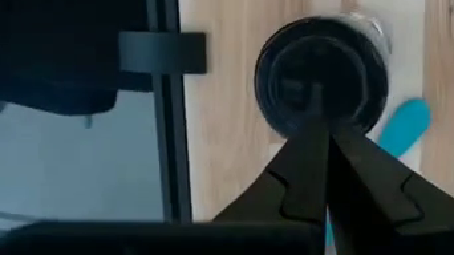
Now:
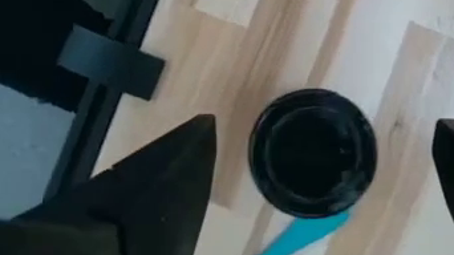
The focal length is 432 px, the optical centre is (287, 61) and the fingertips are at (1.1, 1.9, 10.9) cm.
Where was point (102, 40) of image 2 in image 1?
[148, 35]
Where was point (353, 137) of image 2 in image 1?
[349, 55]
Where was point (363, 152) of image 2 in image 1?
[366, 66]
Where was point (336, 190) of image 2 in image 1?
[362, 107]
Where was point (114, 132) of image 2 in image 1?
[190, 109]
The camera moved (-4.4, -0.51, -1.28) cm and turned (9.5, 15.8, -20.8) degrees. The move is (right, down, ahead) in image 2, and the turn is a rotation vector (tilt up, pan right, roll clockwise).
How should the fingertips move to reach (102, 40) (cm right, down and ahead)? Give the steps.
Same point in image 1: (148, 35)
Lens distortion: small
With the camera's turn undone = (148, 35) rotated by (-9.5, -15.8, 20.8) degrees = (12, 29)
Parallax in x = 12 - 102 = -90 px
Pixels from centre = 12 - 287 = -275 px
Depth = (focal length * move right - pixels from centre * move ahead) / parallax = (432 * (-4.4) - (-275) * (-1.28)) / (-90) = (-1900.8 - 352) / (-90) = -2252.8 / (-90) = 25.0 cm
Right of the camera = (x - centre x) * depth / focal length = (102 - 287) * 25.0 / 432 = -10.7 cm
Down from the camera = (y - centre y) * depth / focal length = (40 - 61) * 25.0 / 432 = -1.2 cm
From the fingertips = (right, down, depth) - fingertips = (-10.7, -1.2, 25.0) - (1.1, 1.9, 10.9) = (-11.8, -3.1, 14.1) cm
Between the fingers? no
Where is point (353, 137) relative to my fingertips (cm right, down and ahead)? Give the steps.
Same point in image 1: (349, 55)
Lens distortion: small
With the camera's turn undone = (349, 55) rotated by (-9.5, -15.8, 20.8) degrees = (216, 127)
Parallax in x = 216 - 353 = -137 px
Pixels from centre = 216 - 287 = -71 px
Depth = (focal length * move right - pixels from centre * move ahead) / parallax = (432 * (-4.4) - (-71) * (-1.28)) / (-137) = (-1900.8 - 90.88) / (-137) = -1991.68 / (-137) = 14.5 cm
Right of the camera = (x - centre x) * depth / focal length = (353 - 287) * 14.5 / 432 = 2.2 cm
Down from the camera = (y - centre y) * depth / focal length = (137 - 61) * 14.5 / 432 = 2.6 cm
From the fingertips = (right, down, depth) - fingertips = (2.2, 2.6, 14.5) - (1.1, 1.9, 10.9) = (1.1, 0.7, 3.6) cm
Between the fingers? no
